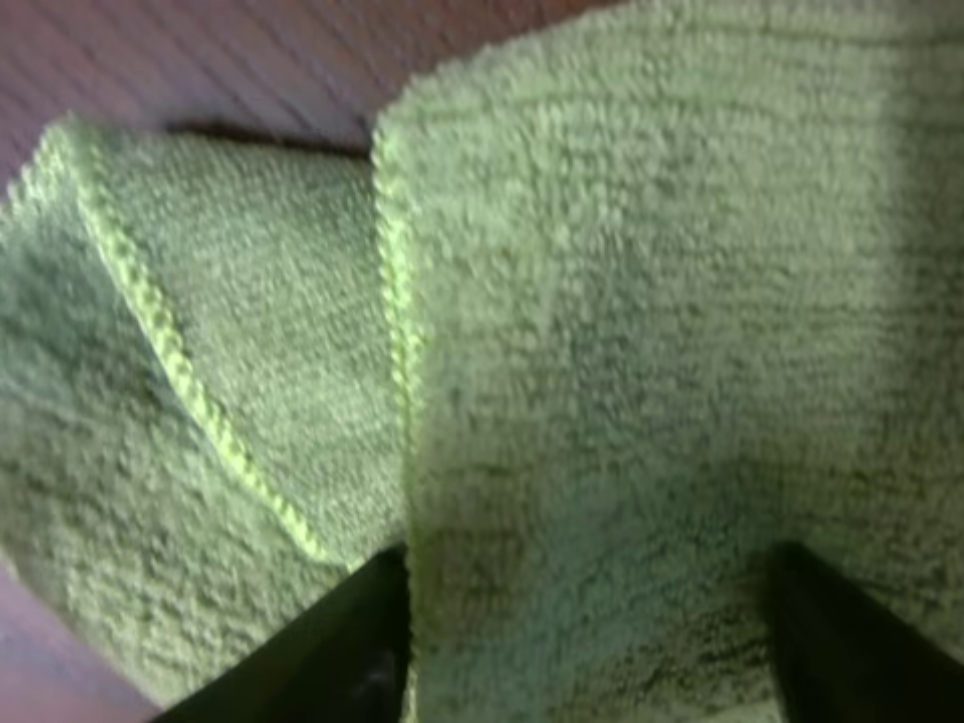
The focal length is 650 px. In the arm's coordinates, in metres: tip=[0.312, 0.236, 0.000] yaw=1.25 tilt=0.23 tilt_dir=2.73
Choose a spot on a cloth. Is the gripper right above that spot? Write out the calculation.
Cloth: pixel (760, 284)
Going straight down, the gripper lands at: (577, 598)
Offset right in the picture ≈ 0.022 m
Offset up in the picture ≈ 0.046 m
Picture right, in the arm's axes = (cos(yaw), sin(yaw)) = (cos(1.25), sin(1.25)) = (0.315, 0.949)
Picture up, in the arm's axes = (-sin(yaw), cos(yaw)) = (-0.949, 0.315)
Move = offset right · picture right + offset up · picture up = 0.022 · (0.315, 0.949) + 0.046 · (-0.949, 0.315) = (-0.037, 0.035) m
New position = tip + move = (0.312, 0.236) + (-0.037, 0.035) = (0.275, 0.271) m
Length of the move = √((-0.037)² + 0.035²) = 0.051 m
Lined up (within 0.02 m)? 0.051 ≥ 0.02, so no
